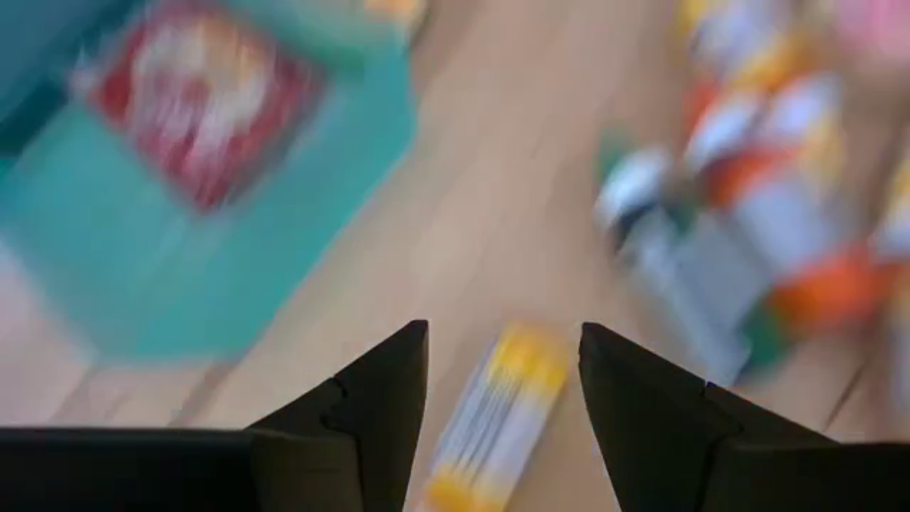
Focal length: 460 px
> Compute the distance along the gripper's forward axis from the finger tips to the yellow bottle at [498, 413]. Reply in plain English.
That'd be 5 centimetres.
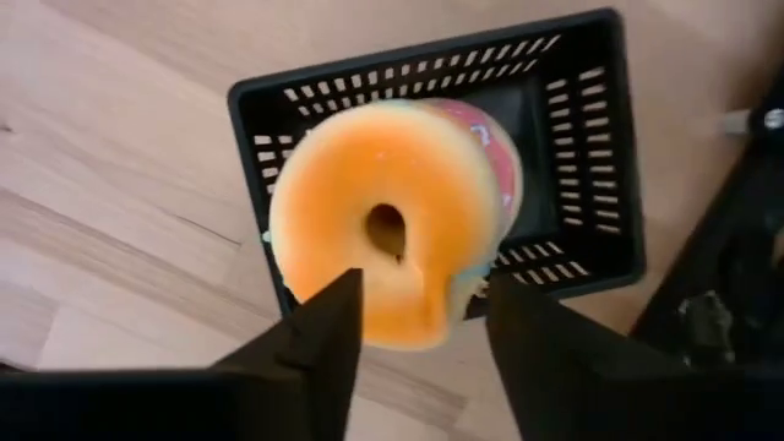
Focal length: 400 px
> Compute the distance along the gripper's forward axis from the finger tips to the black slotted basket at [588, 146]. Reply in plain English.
That'd be 8 centimetres.
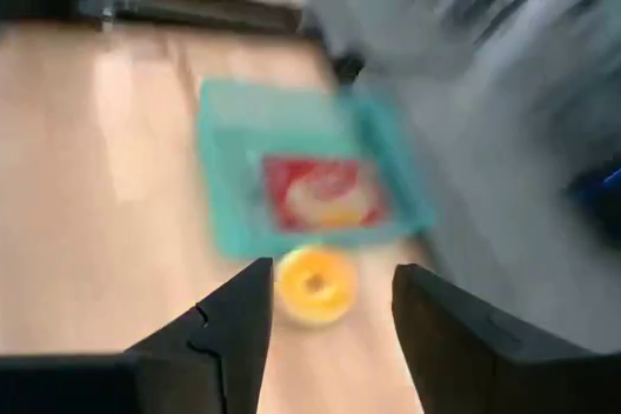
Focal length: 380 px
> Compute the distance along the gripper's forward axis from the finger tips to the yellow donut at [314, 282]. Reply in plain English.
That'd be 24 centimetres.
